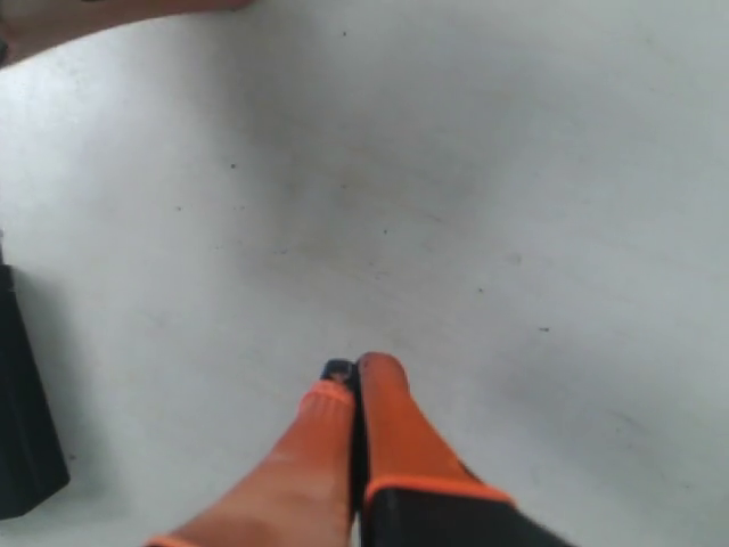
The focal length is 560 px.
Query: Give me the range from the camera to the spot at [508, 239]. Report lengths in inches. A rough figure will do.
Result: 7 in
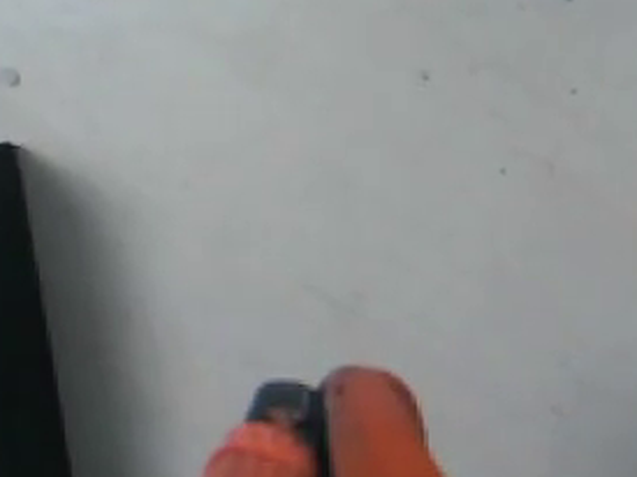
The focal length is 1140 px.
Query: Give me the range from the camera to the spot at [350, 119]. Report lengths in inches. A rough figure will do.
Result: 7 in
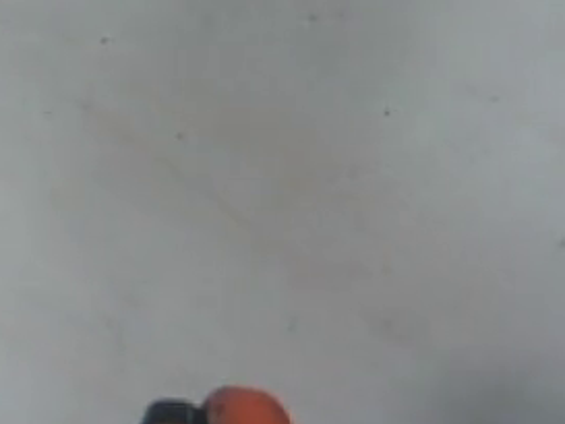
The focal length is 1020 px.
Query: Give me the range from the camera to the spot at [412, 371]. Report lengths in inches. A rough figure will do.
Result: 7 in
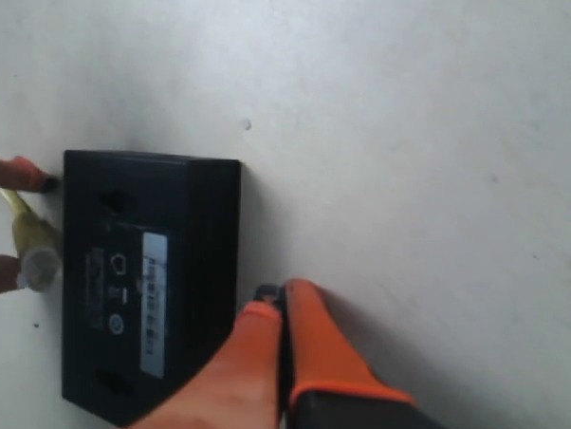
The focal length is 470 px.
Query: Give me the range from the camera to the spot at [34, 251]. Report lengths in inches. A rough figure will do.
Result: 7 in
